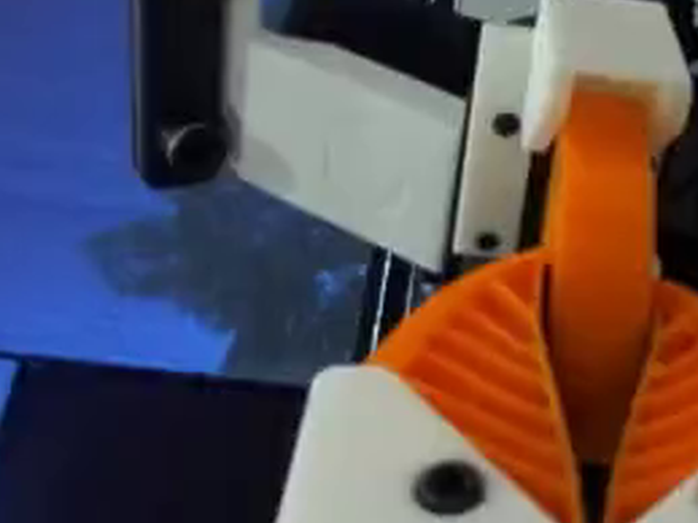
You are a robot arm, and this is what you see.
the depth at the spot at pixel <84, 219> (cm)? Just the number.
252.8

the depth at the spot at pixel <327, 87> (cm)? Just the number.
32.7

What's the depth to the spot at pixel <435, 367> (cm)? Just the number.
16.9

